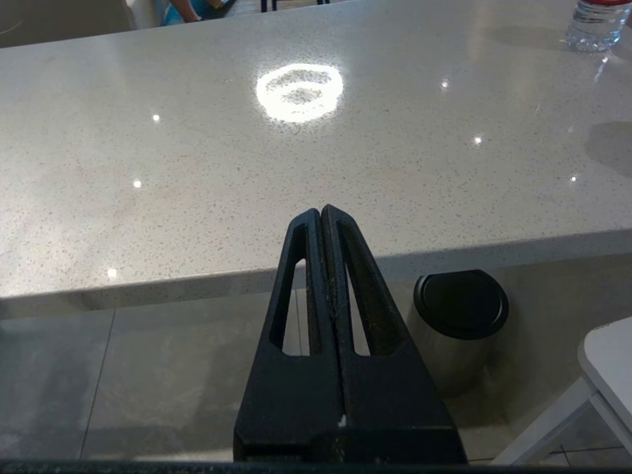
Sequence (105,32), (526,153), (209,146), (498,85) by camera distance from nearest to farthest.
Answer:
(526,153)
(209,146)
(498,85)
(105,32)

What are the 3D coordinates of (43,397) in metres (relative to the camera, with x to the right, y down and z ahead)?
(-0.763, 0.449, 1.112)

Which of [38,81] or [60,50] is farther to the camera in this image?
[60,50]

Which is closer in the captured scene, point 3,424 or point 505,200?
point 505,200

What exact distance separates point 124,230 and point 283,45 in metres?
0.419

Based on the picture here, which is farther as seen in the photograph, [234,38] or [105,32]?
[105,32]

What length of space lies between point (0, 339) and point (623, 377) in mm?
1522

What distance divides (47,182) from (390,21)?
0.578 metres

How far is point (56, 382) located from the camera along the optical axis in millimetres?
1139

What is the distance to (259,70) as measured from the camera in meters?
0.623

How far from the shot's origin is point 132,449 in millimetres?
1022

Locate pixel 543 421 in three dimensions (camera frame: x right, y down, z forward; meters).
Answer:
(0.294, 0.239, 0.559)

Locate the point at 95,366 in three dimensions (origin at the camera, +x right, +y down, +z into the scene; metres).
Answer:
(-0.642, 0.376, 1.169)

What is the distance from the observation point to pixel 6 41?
1.811m

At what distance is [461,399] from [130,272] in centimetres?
97.6

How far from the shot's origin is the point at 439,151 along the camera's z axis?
1.572 ft

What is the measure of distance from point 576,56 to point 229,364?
1.025 metres

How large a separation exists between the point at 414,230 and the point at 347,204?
7.2 cm

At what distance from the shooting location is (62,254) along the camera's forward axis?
1.326 feet

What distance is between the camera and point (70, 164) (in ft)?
1.644

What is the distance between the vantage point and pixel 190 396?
1.109 m

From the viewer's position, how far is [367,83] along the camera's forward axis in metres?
0.581

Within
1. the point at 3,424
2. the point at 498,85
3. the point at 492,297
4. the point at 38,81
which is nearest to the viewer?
the point at 498,85
